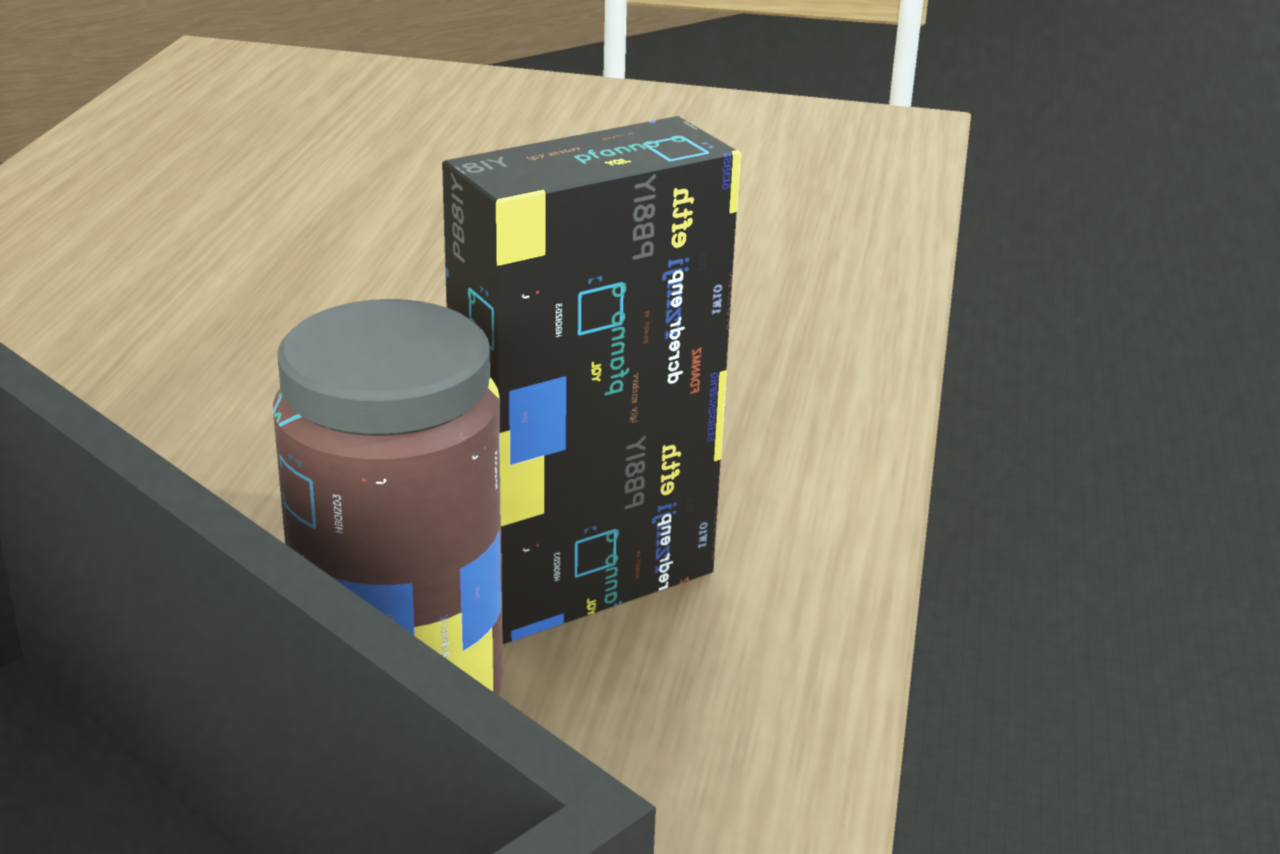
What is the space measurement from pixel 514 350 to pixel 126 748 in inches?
7.05

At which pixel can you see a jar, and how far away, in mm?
(398, 469), 500 mm

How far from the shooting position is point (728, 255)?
58.2cm

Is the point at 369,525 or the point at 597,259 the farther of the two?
the point at 597,259

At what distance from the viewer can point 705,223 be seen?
57.0cm

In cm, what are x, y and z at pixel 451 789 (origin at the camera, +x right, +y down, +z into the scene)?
(-4.5, 8.6, 40.4)

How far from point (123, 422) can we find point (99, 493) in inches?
9.90

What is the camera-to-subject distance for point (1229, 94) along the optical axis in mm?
3911

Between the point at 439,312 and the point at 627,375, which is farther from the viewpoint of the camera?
the point at 627,375

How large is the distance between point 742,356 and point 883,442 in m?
0.10

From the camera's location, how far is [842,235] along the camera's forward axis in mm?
926

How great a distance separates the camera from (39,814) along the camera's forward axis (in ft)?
1.73

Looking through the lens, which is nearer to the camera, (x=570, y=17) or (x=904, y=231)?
(x=904, y=231)

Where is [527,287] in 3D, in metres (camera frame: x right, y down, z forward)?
(-0.036, -0.044, 0.543)

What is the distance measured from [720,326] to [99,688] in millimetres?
239

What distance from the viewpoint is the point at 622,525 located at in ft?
2.01

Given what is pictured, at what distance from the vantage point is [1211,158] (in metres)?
3.56

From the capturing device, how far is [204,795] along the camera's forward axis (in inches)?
20.33
